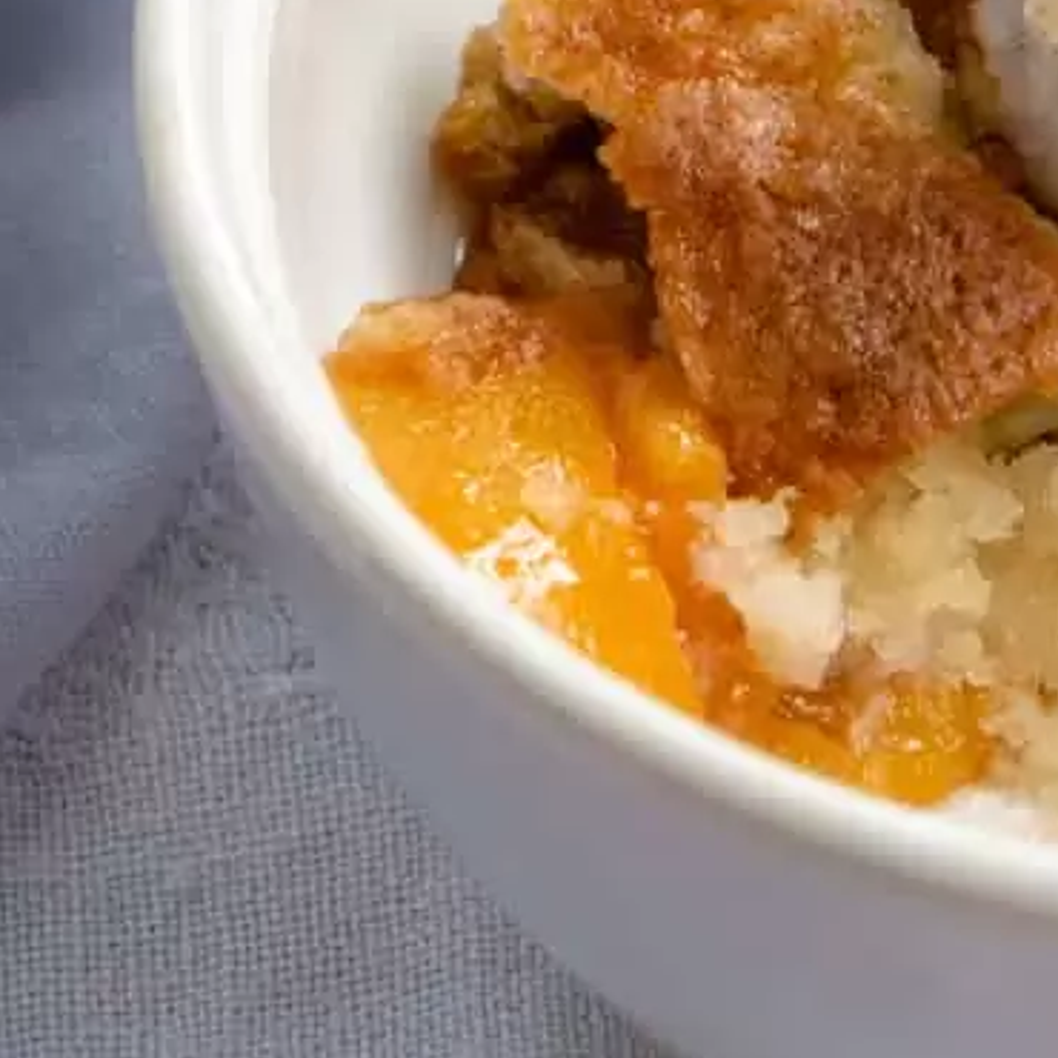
Distance from camera to the surface at (x=1013, y=393): does it exceed 69 cm?
A: No B: Yes
A
what depth is the surface at (x=207, y=55) at
A: 32.7 cm B: 334.1 cm C: 154.0 cm D: 71.0 cm
A
How far from the camera would you say the crumb at (x=802, y=172) is?
A: 34.6 cm B: 15.8 cm C: 7.2 cm
A
Distance of the orange peach filling from camera < 20 cm?
A: No B: Yes
A
Along the viewing direction, how far away is the surface at (x=913, y=438)?
A: 56.6 cm B: 94.8 cm C: 33.8 cm D: 20.2 cm
C
What is the direct line distance between the orange peach filling at (x=613, y=527) and the crumb at (x=802, y=172)?
A: 19.0 cm B: 9.8 cm C: 2.6 cm D: 5.1 cm
C
Please give distance of the surface at (x=1013, y=393) from the surface at (x=207, y=55).
A: 3.4 cm B: 5.1 cm
B
